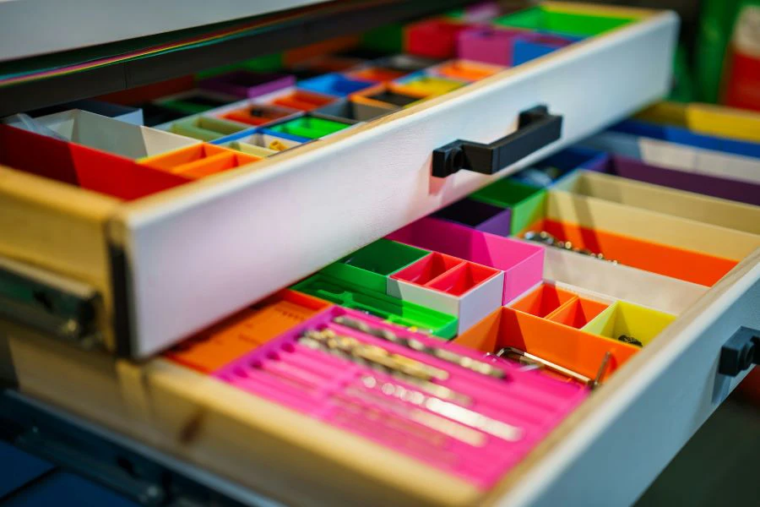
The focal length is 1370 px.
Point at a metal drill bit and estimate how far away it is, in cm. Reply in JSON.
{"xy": [422, 347], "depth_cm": 71.3}
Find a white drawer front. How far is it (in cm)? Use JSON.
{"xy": [361, 186], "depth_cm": 77.6}
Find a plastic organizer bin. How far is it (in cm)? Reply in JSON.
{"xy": [392, 396], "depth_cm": 68.5}
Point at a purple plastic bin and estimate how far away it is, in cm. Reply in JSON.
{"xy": [479, 251], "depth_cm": 88.8}
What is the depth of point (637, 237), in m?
0.947
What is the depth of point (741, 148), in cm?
107.2
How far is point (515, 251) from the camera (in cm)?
87.2
